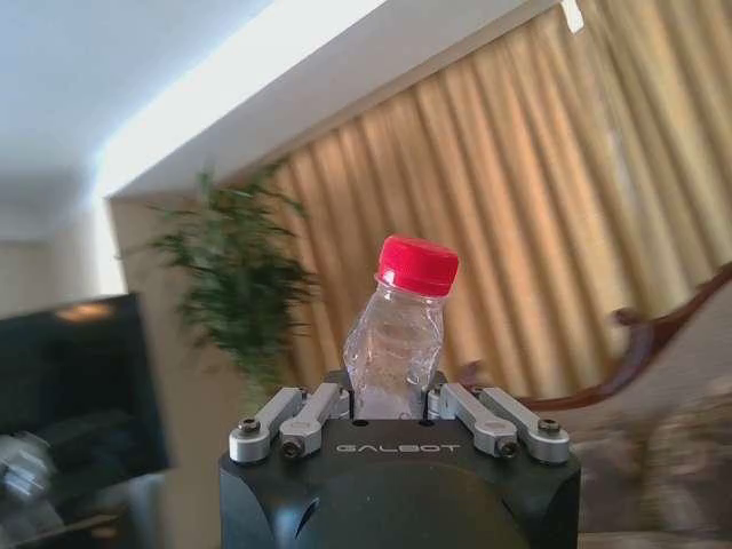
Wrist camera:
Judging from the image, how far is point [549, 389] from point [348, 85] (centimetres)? 174.5 centimetres.
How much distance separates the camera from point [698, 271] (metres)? 1.819 metres.
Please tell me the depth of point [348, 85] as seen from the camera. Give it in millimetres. 2163 millimetres.
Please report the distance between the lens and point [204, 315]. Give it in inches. 86.3 inches.
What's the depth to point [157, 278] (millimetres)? 2796 millimetres.
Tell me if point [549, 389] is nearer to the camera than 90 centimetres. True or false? False.
